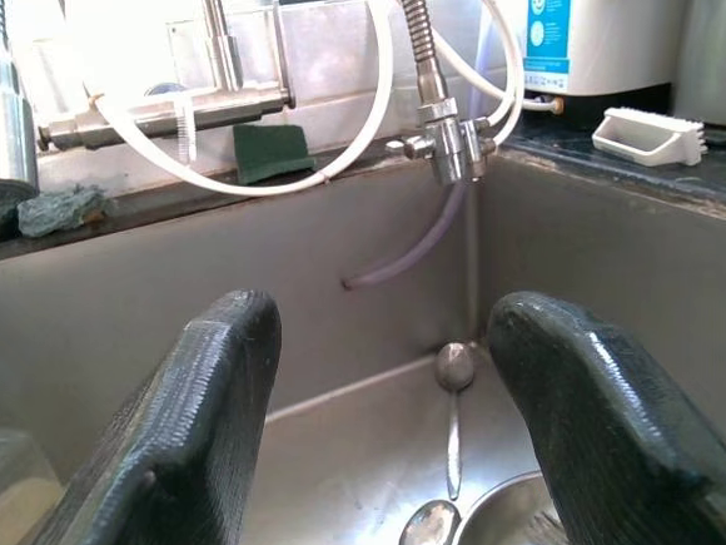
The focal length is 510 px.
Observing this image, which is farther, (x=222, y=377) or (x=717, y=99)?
(x=717, y=99)

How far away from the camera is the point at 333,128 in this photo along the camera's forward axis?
0.459m

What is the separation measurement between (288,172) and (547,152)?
20.0cm

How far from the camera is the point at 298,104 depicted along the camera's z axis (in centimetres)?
43.9

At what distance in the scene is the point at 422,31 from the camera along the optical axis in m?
0.296

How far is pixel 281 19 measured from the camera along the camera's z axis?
386 millimetres

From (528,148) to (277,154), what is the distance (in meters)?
0.206

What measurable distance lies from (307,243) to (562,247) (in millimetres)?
203

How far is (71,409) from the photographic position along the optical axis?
394 mm

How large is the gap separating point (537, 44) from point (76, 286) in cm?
42.4

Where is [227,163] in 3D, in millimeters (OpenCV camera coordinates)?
(-120, -97, 438)

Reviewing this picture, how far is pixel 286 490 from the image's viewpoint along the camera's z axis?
0.415 meters

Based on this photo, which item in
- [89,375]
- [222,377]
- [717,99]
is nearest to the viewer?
[222,377]

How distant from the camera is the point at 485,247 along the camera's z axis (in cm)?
47.3

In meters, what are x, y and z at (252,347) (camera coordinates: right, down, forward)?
(-0.018, 0.012, 0.079)

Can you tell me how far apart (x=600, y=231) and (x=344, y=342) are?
242 millimetres

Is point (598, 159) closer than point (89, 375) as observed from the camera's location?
Yes

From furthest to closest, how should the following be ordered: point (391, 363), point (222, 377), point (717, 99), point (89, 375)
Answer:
point (391, 363), point (89, 375), point (717, 99), point (222, 377)

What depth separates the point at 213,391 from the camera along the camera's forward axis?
0.063 meters

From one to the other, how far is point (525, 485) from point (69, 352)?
35.2 cm

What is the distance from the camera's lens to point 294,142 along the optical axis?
0.435 m

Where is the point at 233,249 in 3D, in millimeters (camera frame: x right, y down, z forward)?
(-105, -19, 401)

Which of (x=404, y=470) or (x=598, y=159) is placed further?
(x=404, y=470)
